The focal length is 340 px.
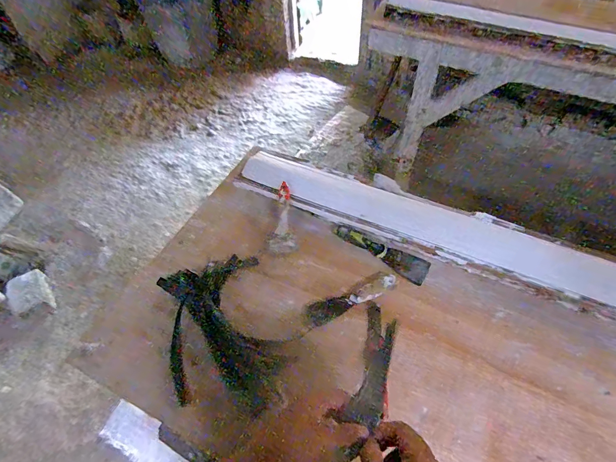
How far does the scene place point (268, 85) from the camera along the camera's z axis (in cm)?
253.3

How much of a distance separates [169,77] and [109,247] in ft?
4.513

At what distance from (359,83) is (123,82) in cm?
164.1

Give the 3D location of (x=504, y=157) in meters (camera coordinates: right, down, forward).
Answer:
(0.763, -0.285, 1.340)

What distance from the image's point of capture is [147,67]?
8.072ft

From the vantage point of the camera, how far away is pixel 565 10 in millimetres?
1647

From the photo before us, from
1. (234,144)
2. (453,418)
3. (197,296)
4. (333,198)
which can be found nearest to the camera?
(453,418)

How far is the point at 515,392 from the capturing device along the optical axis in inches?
21.11

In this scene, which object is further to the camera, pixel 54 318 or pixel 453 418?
pixel 54 318

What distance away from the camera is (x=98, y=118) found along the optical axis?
2.281 metres

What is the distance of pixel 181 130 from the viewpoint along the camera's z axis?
2173 mm

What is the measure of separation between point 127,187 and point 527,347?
74.13 inches

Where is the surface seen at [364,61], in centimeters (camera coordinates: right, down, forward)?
(37.8, -114.6, 232.2)

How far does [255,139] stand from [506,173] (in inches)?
57.96

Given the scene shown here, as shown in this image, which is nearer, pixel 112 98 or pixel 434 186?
pixel 434 186

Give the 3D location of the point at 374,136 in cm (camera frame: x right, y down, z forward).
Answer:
(40.9, -58.3, 212.6)

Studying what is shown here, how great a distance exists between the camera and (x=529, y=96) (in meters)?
1.200

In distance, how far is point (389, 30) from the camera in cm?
128.4

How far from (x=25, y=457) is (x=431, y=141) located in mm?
1920

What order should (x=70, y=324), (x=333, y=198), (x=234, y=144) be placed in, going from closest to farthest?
1. (x=333, y=198)
2. (x=70, y=324)
3. (x=234, y=144)

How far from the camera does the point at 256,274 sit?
642 mm

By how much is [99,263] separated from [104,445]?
31.15 inches

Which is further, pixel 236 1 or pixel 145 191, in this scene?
pixel 236 1
